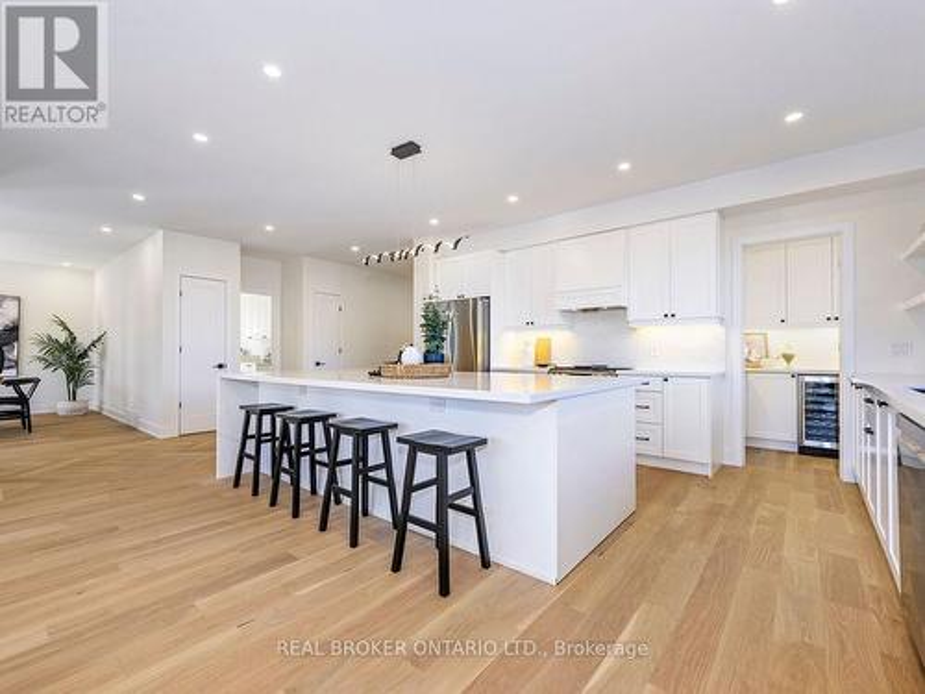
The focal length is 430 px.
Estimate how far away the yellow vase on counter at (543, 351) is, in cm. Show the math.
Edge pixels: (543, 336), (543, 367)
Physical size ≈ 37.9 cm
Size in the image = 367 − 336 = 31 px
Depth = focal length × physical size / size in the image = 430 × 37.9 / 31 = 525.7 cm
